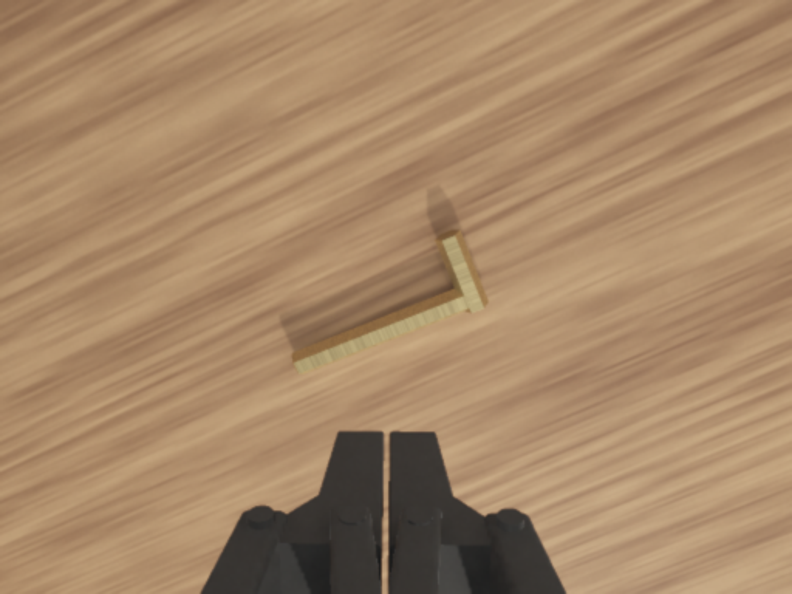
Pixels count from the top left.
(1) Can you tell me how I should move the hand, sideways, vertically and forward or back, to get to the hex key? Use millimeters.
Solution: 6 mm to the right, 1 mm up and 83 mm forward, gripper frame.
(2) Is the arm lined up on pixel [293, 237], give or take 27 mm? Answer yes or no.
Solution: no
(3) Quick one: lateral offset from the jaws to pixel [79, 191]? Use millimeters.
Solution: Close to 93 mm to the left.
(4) In a straight line, how far is pixel [110, 296] from the fingertips? Use millimeters.
Solution: 125 mm, roughly.
(5) How far in front of the end effector tip, along its axis, is pixel [79, 191]? Use millimeters.
Solution: 89 mm along the approach axis.
